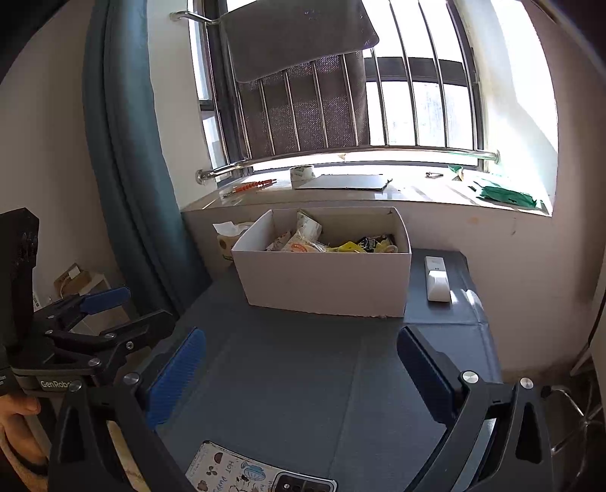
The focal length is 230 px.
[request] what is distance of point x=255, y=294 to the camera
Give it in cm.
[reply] Approximately 42 cm
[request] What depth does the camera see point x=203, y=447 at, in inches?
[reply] Approximately 8 in
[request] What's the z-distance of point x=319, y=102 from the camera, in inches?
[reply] Approximately 31 in
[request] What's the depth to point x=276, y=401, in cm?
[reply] Approximately 26 cm
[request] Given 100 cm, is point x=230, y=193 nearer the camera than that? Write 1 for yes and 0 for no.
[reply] 1
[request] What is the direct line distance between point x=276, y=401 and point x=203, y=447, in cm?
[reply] Approximately 11 cm
